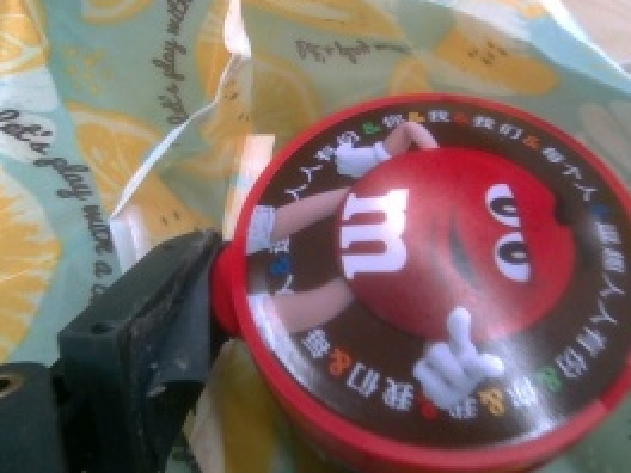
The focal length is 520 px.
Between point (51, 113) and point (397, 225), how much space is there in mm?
68

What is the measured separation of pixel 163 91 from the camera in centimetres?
12.9

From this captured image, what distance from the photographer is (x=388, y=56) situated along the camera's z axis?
0.11 m

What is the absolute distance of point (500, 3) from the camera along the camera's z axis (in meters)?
0.09

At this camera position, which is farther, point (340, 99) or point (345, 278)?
point (340, 99)

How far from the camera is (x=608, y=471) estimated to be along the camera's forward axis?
120mm

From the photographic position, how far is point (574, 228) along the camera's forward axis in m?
0.06

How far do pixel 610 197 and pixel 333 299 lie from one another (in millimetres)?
39

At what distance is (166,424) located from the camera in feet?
0.23

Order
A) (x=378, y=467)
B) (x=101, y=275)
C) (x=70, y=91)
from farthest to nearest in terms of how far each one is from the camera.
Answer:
(x=70, y=91) > (x=101, y=275) > (x=378, y=467)

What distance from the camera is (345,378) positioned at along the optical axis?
61 millimetres

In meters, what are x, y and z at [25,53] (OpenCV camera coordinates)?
(-0.054, -0.035, 0.103)

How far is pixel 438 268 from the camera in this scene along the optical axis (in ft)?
0.21

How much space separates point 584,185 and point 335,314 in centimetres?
3.8

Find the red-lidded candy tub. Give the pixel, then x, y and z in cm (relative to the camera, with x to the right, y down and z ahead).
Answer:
(445, 299), at (1.6, 0.8, 6.2)

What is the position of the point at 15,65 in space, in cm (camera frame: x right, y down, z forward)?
(-5.5, -3.2, 10.2)

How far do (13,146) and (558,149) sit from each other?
89 millimetres

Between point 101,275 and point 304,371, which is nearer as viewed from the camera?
point 304,371
